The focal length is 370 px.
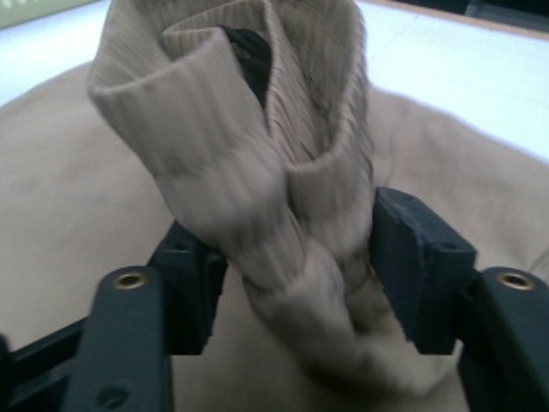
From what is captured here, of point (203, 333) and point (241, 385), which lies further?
point (241, 385)

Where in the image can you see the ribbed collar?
(283,206)

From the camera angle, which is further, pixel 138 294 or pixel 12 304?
pixel 12 304

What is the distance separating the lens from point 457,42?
0.386 metres

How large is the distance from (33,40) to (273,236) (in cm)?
38.6

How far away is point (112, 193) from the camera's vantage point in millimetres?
200

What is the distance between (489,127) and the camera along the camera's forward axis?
0.272m

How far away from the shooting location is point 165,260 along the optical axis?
0.241 feet

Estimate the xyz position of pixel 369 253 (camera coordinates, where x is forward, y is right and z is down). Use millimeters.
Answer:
(99, 25, 12)

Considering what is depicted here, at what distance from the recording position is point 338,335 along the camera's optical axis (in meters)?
0.094

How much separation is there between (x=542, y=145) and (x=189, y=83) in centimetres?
28.1

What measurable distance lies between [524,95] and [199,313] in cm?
34.4

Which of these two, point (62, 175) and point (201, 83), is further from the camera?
point (62, 175)

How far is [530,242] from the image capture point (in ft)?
0.520

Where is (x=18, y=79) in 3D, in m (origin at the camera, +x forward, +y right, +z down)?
(0.293, -0.206, -0.101)

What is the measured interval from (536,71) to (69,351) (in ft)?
1.379

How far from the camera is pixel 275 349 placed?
144 mm

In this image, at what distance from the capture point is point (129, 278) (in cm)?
7.1
